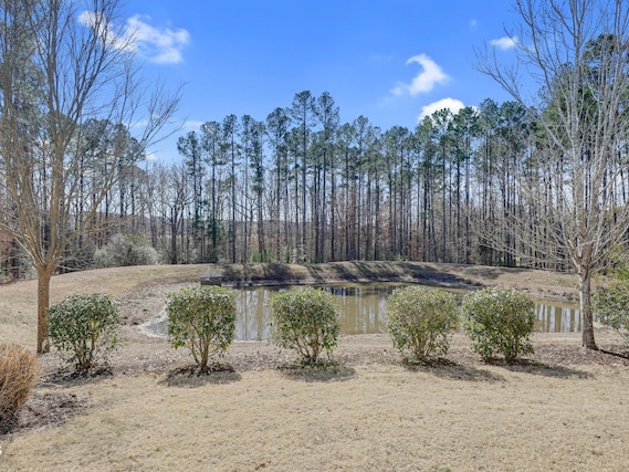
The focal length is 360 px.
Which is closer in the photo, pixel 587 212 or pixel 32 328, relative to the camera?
pixel 587 212

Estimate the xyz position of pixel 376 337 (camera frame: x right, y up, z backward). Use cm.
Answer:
(156, -256, -913)

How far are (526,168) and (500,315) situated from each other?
4.14 meters

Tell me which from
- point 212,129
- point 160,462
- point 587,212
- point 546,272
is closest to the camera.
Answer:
point 160,462

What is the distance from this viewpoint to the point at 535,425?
3.19 metres

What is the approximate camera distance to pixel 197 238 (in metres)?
30.2

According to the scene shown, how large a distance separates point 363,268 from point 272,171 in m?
11.8

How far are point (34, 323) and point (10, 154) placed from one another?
644 cm

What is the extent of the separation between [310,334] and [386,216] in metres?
31.9

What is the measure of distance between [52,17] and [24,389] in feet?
18.3

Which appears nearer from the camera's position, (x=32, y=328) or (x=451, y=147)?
(x=32, y=328)

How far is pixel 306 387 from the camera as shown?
4502 mm

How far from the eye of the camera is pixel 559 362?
5779mm

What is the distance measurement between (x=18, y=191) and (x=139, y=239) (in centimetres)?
1991

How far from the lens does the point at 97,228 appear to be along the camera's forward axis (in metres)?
6.66

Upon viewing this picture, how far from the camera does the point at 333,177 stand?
31775 mm

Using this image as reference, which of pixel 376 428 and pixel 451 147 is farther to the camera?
pixel 451 147

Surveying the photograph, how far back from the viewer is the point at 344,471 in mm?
2597

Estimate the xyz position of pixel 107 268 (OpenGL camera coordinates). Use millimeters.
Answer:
(-12125, -1873, -21483)

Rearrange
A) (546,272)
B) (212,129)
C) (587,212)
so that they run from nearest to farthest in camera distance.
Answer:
(587,212), (546,272), (212,129)

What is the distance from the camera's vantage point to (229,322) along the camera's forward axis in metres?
5.42

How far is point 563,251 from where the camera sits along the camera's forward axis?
6927 millimetres

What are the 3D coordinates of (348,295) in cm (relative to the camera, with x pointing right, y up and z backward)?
(169, -294, -1792)
